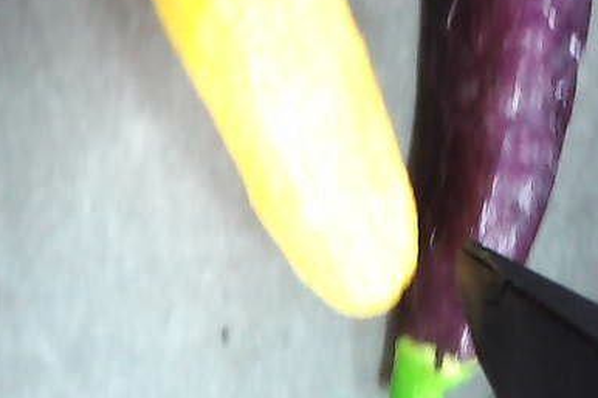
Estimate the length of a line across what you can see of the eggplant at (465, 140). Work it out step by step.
Actual size ~ 4.4 cm
Edges: (413, 136), (561, 150)
Size in the image = sqrt((561 - 413)**2 + (150 - 136)**2) = 149 px
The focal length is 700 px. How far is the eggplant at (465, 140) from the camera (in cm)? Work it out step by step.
Distance = focal length * actual size / size in the image = 700 * 4.4 / 149 = 20.7 cm
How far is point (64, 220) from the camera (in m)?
0.183
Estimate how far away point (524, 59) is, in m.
0.190
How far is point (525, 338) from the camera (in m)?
0.111
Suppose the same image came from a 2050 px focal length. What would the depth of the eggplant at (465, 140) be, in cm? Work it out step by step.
Distance = focal length * actual size / size in the image = 2050 * 4.4 / 149 = 60.5 cm
